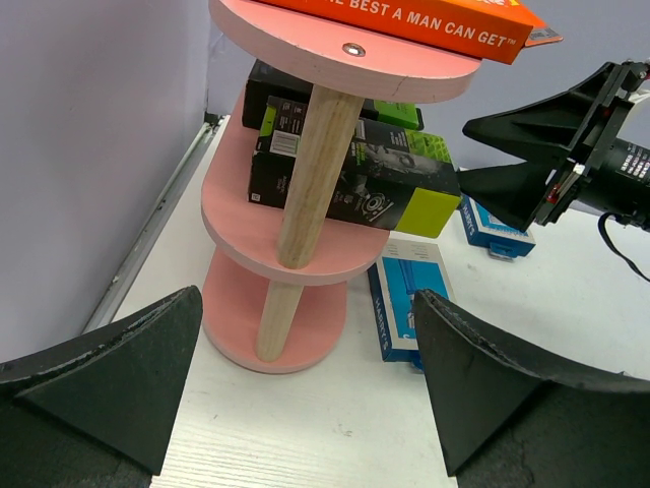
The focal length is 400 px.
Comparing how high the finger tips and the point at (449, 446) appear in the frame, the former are higher.
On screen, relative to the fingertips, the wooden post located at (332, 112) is higher.
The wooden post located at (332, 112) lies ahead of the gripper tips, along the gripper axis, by 4.5 inches.
